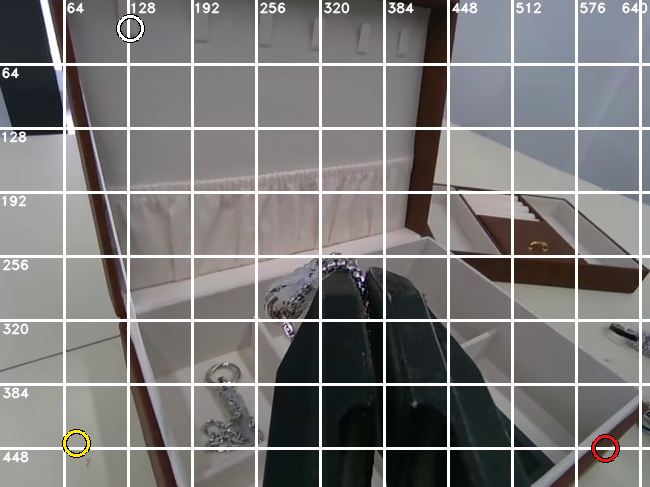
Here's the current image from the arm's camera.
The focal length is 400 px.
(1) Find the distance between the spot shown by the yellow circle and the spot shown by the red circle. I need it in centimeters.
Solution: 26.0 cm
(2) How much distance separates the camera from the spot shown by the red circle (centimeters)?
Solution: 18.8 cm
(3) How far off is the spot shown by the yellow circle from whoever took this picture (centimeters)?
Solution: 20.3 cm
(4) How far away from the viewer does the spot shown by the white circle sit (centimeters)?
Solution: 19.0 cm
